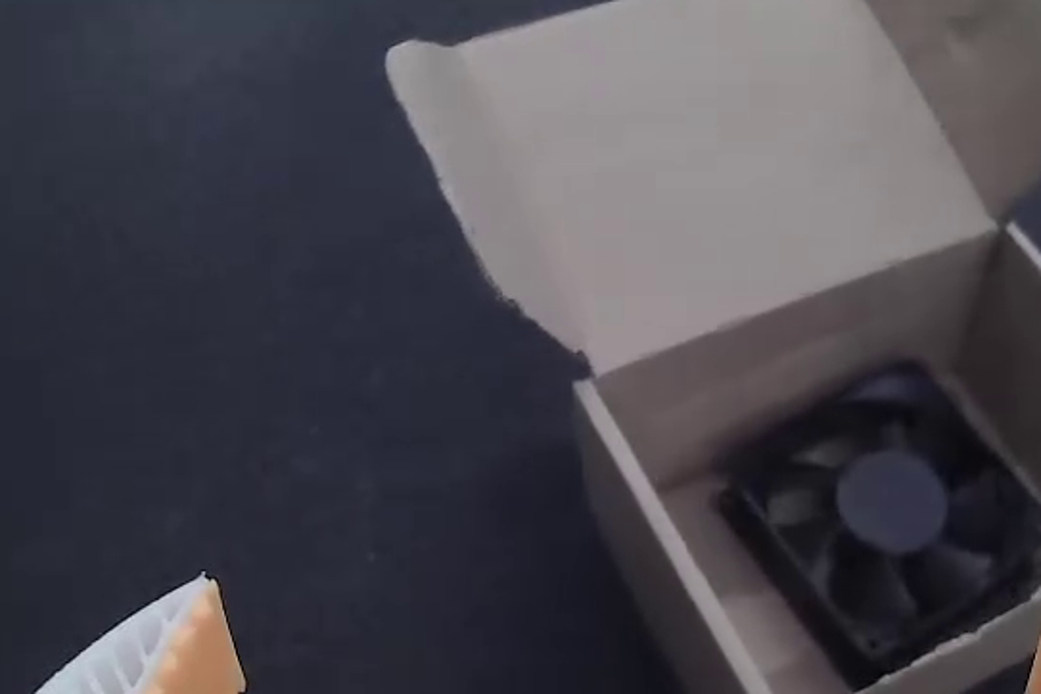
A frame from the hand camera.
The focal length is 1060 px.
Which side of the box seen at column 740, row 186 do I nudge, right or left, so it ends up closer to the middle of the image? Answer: right
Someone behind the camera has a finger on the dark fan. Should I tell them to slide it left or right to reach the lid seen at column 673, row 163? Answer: left
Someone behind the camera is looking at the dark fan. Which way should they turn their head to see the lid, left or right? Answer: left
